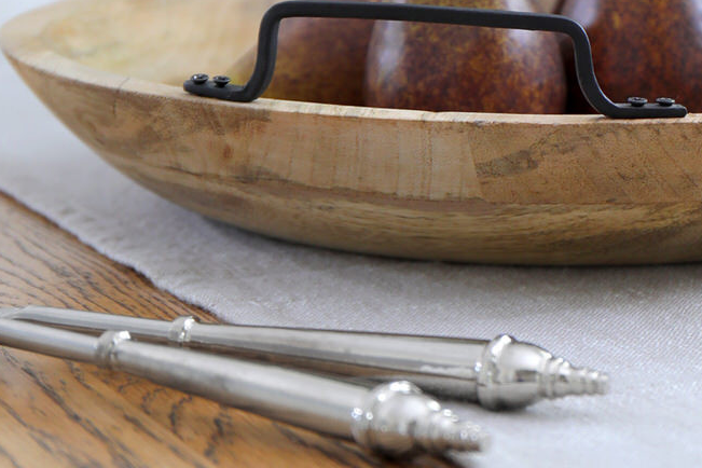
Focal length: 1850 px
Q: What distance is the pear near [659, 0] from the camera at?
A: Approx. 62.7 cm
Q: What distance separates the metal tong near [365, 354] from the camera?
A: Approx. 50.2 cm
